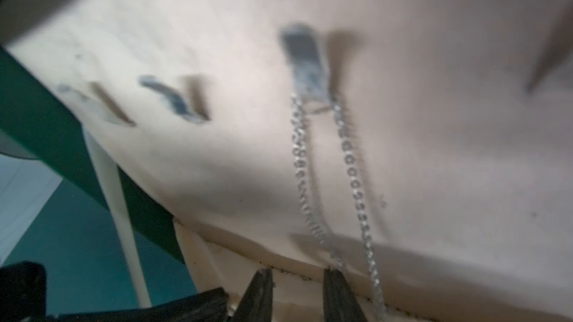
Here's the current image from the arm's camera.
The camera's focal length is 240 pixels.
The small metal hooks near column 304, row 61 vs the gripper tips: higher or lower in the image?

In the image, the small metal hooks near column 304, row 61 appears higher than the gripper tips.

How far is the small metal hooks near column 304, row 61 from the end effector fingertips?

That's about 8.0 cm.

